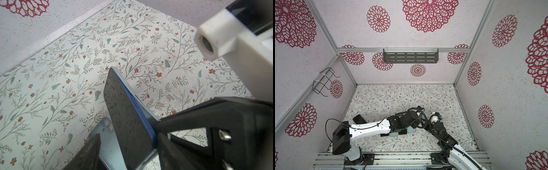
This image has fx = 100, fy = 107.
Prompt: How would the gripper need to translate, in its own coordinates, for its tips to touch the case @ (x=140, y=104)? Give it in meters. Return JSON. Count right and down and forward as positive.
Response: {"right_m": 0.016, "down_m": -0.014, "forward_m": 0.034}

